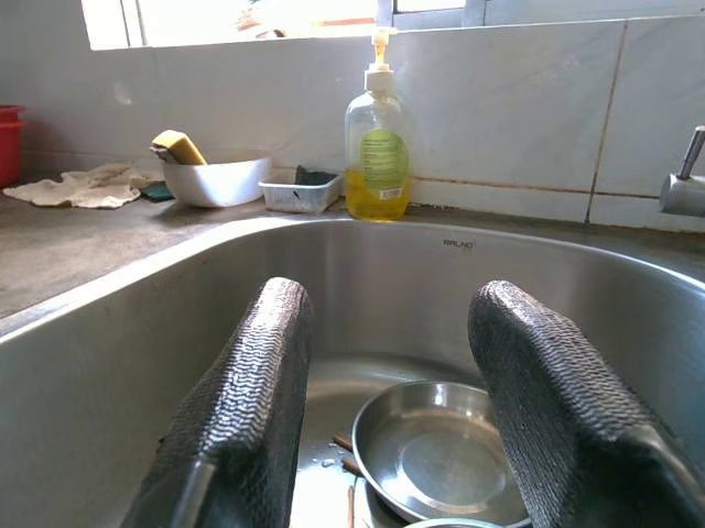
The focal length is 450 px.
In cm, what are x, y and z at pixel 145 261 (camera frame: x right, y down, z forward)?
(-17.3, 0.3, 37.7)

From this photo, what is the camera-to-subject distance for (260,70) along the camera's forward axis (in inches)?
21.87

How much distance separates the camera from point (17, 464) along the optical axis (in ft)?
0.864

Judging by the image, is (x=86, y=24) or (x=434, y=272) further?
(x=86, y=24)

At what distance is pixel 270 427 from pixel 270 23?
860 millimetres

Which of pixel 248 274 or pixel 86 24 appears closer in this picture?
pixel 248 274

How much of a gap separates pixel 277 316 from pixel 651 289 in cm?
37.4

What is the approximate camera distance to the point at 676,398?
331 millimetres

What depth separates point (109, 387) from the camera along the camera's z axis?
32.3 cm

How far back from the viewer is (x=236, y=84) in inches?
22.73

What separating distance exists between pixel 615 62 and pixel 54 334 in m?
0.495

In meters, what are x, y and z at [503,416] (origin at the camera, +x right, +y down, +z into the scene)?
(0.029, 0.031, 0.087)

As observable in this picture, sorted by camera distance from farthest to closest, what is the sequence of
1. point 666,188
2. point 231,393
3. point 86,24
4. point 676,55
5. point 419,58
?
point 86,24, point 419,58, point 676,55, point 666,188, point 231,393

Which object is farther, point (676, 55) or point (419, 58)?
point (419, 58)

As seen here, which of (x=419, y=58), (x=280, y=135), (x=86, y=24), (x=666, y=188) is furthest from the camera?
(x=86, y=24)

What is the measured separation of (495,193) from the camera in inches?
19.10

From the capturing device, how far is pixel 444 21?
513mm

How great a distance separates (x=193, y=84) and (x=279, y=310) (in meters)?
0.616

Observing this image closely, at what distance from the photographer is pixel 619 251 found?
39.2cm

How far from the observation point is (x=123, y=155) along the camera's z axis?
0.716m

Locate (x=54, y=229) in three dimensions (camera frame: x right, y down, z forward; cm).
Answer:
(-31.4, -3.0, 47.2)

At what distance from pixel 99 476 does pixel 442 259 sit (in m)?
0.348

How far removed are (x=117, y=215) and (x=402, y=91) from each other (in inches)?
13.92
